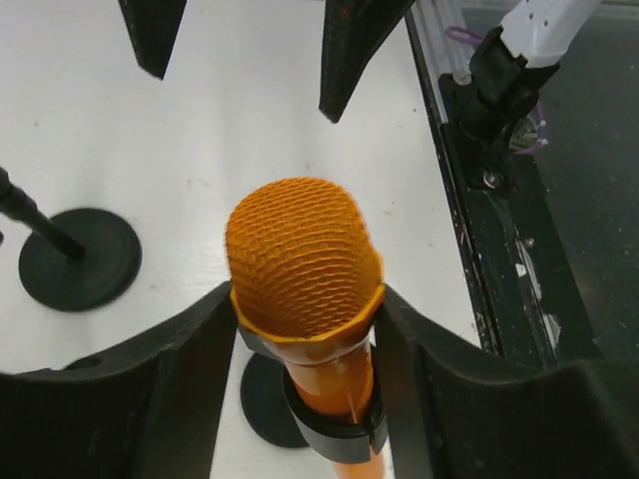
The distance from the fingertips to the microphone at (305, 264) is 4.3 cm.
